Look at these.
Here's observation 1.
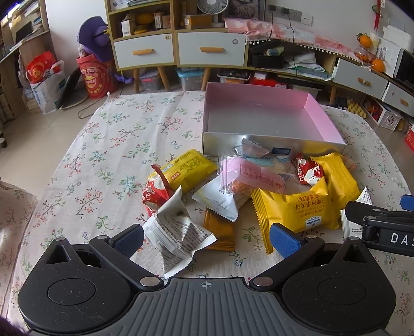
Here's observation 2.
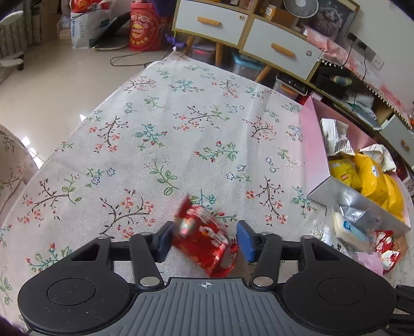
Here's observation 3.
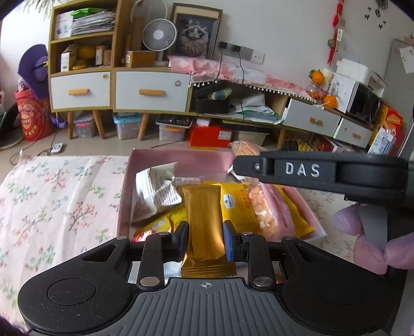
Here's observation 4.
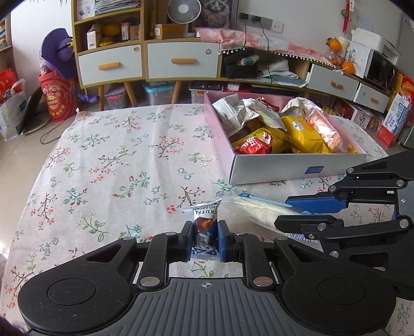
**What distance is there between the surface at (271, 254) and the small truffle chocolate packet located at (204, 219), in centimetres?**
My estimate is 6.5 cm.

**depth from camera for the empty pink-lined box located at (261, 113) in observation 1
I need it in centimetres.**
Roughly 38.7 cm from the viewpoint.

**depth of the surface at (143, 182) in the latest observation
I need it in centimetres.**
Roughly 23.3 cm.

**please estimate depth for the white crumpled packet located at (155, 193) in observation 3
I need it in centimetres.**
Roughly 22.2 cm.

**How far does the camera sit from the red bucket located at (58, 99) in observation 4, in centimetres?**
Roughly 84.3 cm from the viewpoint.

